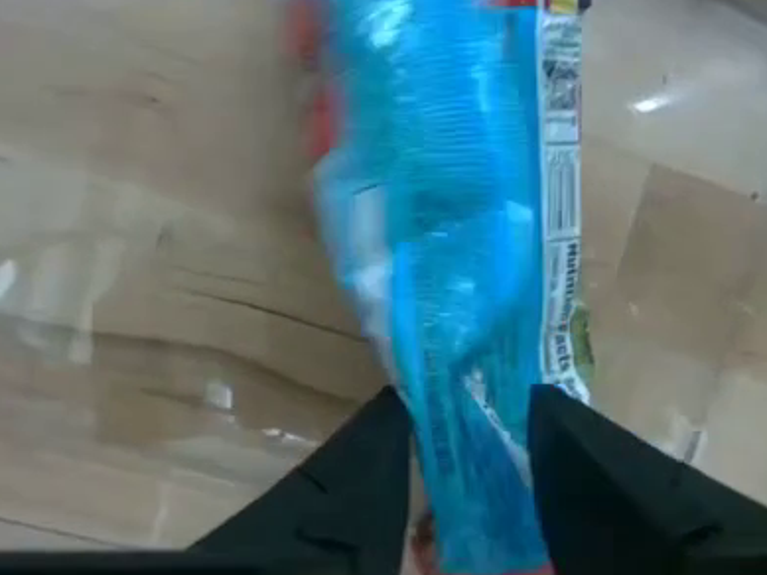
Point to a bright blue granola bar. x=444, y=215
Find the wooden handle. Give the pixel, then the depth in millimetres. I don't see a wooden handle.
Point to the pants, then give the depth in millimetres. I don't see any pants in this image.
